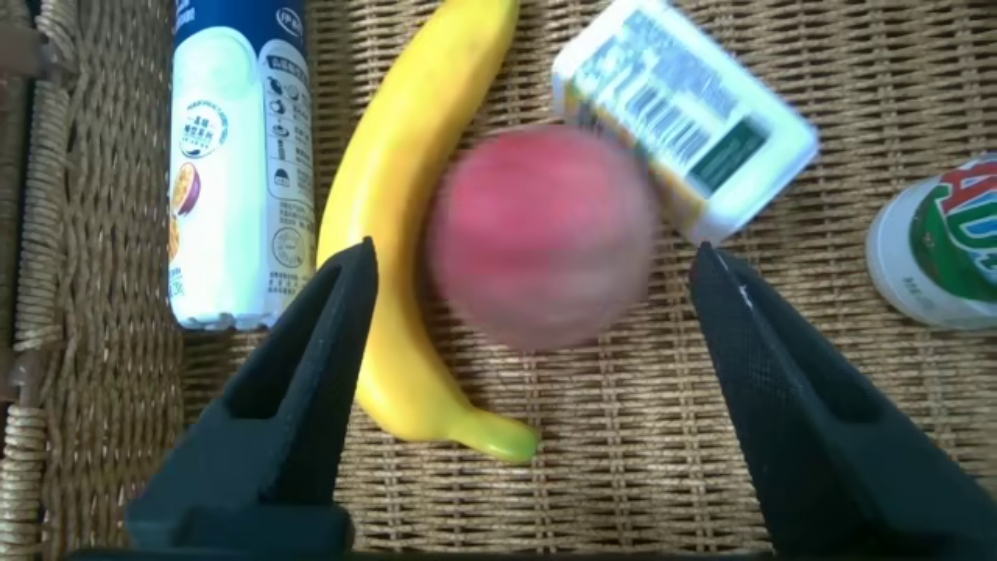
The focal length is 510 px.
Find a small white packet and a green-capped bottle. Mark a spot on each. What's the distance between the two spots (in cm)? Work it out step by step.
Small white packet: at (684, 116), depth: about 15.7 cm
Green-capped bottle: at (943, 242), depth: about 14.3 cm
Gap across the image: about 8.0 cm
Depth gap = 15.7 - 14.3 = 1.4 cm
Distance = sqrt(gap across the image^2 + depth gap^2) = sqrt(8.0^2 + 1.4^2) = 8.1 cm
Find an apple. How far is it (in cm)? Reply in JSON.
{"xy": [544, 234], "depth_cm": 13.3}
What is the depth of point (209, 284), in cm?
16.9
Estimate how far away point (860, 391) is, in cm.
8.2
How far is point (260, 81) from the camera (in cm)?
18.4
